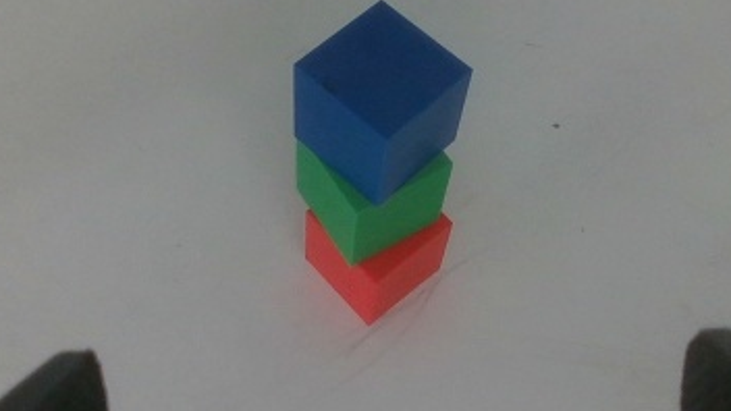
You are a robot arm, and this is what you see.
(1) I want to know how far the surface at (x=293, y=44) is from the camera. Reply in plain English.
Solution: The distance from the camera to the surface at (x=293, y=44) is 0.581 m.
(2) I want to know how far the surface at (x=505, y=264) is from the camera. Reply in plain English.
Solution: The distance from the camera to the surface at (x=505, y=264) is 0.495 m.
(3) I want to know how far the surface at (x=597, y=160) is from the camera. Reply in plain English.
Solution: The distance from the camera to the surface at (x=597, y=160) is 0.531 m.
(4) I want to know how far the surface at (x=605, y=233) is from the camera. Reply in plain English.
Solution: The distance from the camera to the surface at (x=605, y=233) is 0.505 m.
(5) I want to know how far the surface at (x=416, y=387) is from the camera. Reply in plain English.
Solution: The distance from the camera to the surface at (x=416, y=387) is 0.459 m.
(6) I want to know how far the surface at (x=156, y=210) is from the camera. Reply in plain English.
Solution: The distance from the camera to the surface at (x=156, y=210) is 0.512 m.
